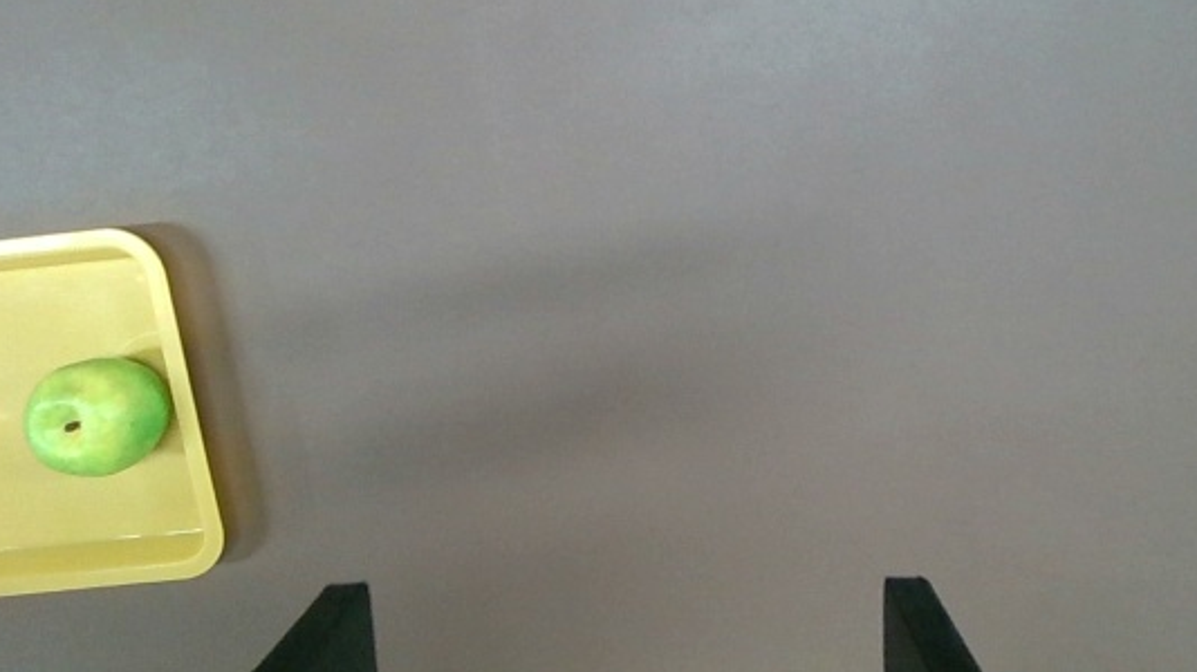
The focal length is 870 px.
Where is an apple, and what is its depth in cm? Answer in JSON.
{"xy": [95, 417], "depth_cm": 57.8}
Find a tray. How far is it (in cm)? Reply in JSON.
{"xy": [50, 301], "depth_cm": 62.8}
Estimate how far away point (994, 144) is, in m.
0.589
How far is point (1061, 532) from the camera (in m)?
0.641
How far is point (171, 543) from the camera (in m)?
0.655
